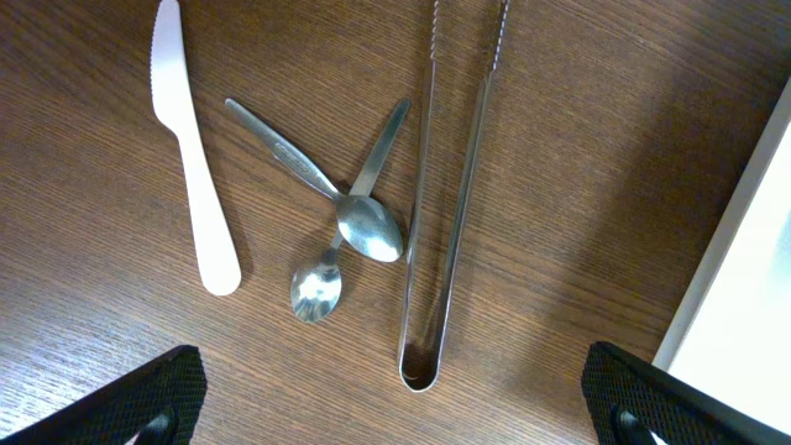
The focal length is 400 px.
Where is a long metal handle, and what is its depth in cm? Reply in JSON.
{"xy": [287, 152], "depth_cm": 23.0}
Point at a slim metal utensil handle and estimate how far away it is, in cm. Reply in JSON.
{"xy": [418, 383], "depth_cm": 23.0}
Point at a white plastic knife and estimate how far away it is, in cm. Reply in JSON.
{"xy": [218, 261], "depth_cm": 22.4}
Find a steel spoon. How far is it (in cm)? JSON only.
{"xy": [366, 223], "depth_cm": 22.1}
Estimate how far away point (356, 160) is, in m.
0.23
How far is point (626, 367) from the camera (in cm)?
7.9
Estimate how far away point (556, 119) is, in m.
0.24
